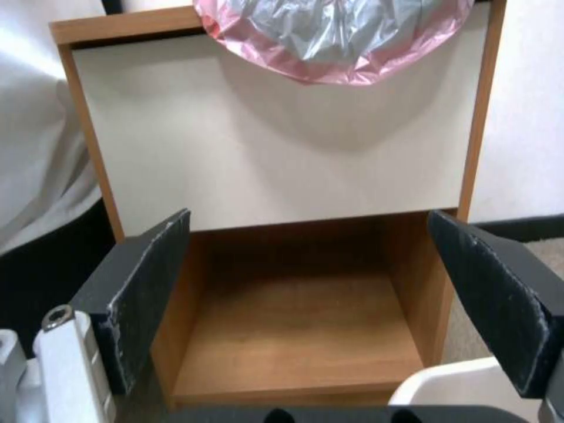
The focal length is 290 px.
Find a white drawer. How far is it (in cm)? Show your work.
Pixel: (206, 133)
Edge pixels: (99, 146), (473, 105)
Size in the image = √((473 - 99)² + (146 - 105)²) = 376 px
True size ≈ 34.1 cm
Distance from the camera = focal length × true size / size in the image = 290 × 34.1 / 376 = 26.3 cm
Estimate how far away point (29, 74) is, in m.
0.28
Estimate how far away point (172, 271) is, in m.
0.11
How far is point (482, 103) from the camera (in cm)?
24.6
